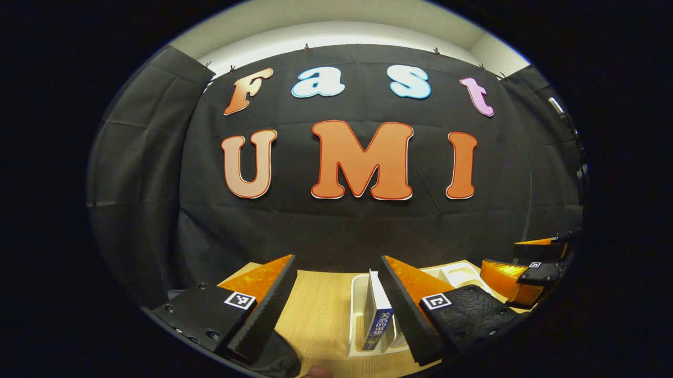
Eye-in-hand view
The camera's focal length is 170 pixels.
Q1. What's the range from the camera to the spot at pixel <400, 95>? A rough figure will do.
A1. approximately 22 inches

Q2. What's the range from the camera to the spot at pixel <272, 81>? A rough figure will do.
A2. approximately 24 inches

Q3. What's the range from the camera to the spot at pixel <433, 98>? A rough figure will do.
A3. approximately 21 inches

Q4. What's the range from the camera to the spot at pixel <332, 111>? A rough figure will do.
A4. approximately 23 inches

